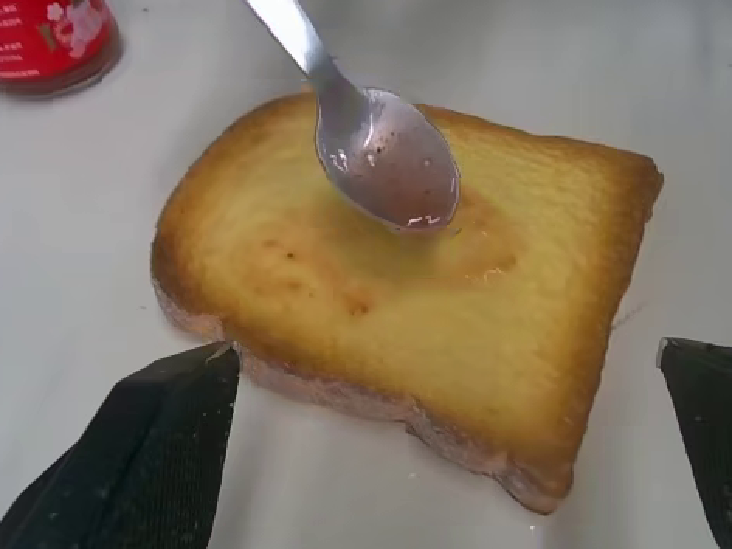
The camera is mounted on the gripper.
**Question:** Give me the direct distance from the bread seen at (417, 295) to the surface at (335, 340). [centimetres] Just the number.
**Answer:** 2.4

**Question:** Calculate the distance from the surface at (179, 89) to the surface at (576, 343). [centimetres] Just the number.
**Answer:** 18.5

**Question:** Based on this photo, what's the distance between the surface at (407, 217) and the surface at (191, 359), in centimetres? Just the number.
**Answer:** 7.8

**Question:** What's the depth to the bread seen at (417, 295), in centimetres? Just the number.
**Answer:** 15.6

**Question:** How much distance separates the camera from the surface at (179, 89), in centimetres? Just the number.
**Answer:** 24.9

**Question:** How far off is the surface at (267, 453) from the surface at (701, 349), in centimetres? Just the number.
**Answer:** 10.6

